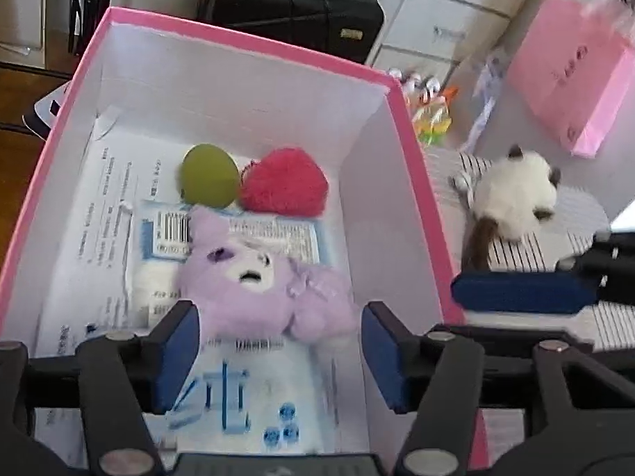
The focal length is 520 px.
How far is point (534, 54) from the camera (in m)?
1.077
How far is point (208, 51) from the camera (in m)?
0.331
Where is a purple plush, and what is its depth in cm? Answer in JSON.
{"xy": [256, 285], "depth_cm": 25.8}
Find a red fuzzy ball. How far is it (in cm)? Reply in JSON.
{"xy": [283, 190], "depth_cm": 35.8}
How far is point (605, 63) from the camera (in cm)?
86.7
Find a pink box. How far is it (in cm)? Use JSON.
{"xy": [412, 153], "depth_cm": 30.9}
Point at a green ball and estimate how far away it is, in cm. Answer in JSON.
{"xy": [208, 176], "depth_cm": 34.6}
